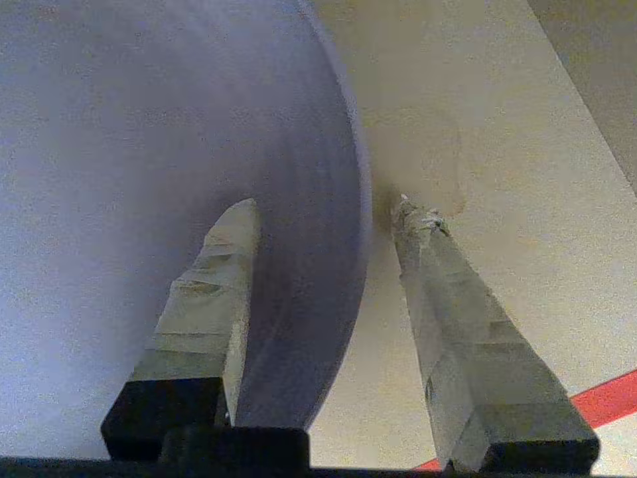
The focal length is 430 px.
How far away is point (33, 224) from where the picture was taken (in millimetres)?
228

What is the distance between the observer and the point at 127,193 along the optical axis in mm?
233

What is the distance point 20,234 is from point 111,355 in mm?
85

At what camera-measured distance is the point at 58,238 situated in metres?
0.234

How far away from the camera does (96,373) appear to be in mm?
225

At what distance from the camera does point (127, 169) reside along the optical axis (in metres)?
0.233

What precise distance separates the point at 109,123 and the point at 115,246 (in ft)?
0.224

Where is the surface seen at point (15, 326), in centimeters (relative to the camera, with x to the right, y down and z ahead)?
(-16.3, 4.7, 21.9)

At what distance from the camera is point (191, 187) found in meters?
0.235

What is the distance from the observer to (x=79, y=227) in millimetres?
235

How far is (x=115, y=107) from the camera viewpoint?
9.07 inches

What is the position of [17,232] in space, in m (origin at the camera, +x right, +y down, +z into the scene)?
(-0.166, -0.004, 0.225)

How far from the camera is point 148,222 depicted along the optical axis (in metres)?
0.233

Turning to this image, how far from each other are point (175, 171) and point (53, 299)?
9.9 cm

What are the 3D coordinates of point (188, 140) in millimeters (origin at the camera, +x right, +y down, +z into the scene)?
(-71, -54, 230)

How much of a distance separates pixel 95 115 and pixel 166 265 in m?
0.091
